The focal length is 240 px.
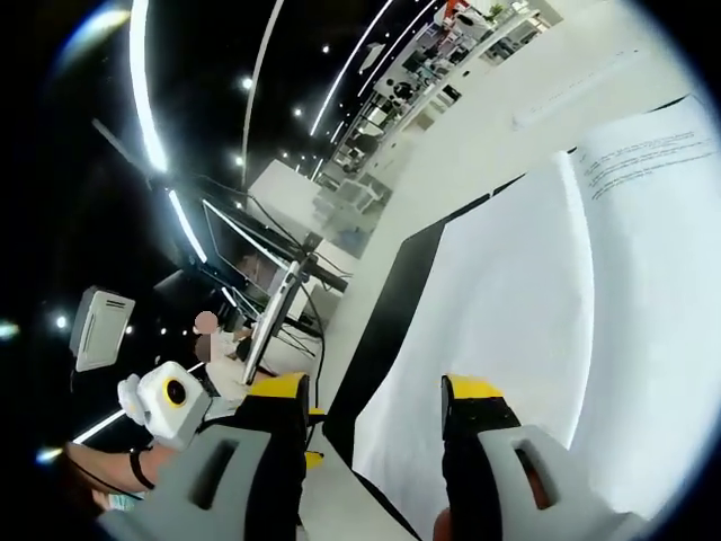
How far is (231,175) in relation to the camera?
11.060 feet

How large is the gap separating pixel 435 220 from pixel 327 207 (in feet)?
11.979

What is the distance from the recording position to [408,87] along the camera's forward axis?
368.6 centimetres

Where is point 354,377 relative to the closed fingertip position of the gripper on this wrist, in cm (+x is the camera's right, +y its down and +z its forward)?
(-2.4, 7.0, 16.5)

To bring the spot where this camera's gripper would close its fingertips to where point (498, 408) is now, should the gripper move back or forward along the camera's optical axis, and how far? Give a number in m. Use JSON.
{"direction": "back", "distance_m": 0.057}

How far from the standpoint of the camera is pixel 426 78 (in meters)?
3.423

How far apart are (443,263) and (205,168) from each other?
12.642 feet

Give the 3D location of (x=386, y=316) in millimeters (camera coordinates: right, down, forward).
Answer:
(23, 53, 309)

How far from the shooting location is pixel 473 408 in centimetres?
7.2

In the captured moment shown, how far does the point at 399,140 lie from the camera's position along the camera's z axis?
7.261 feet

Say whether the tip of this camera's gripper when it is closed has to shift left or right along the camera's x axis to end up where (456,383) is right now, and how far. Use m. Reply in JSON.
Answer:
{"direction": "right", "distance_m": 0.034}

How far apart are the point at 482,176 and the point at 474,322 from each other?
214mm

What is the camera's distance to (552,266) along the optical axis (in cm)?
12.1

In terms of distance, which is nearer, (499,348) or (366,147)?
(499,348)

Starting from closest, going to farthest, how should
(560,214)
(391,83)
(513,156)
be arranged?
1. (560,214)
2. (513,156)
3. (391,83)

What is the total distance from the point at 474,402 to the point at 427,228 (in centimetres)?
30.0

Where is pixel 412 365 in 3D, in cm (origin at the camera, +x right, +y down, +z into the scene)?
(4.0, 8.2, 20.5)

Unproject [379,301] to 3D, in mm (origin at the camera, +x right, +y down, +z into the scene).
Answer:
(15, 39, 358)

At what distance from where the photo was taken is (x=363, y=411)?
0.735ft

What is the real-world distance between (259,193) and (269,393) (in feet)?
15.618

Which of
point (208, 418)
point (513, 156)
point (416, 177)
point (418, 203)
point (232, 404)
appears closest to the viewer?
point (208, 418)

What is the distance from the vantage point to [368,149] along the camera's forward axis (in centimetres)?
422.2

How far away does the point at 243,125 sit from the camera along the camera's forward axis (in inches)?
104.96

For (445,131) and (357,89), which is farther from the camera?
(357,89)

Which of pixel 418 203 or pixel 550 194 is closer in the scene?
pixel 550 194

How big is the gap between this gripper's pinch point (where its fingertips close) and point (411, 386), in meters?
0.080

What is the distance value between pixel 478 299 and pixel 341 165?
4951 millimetres
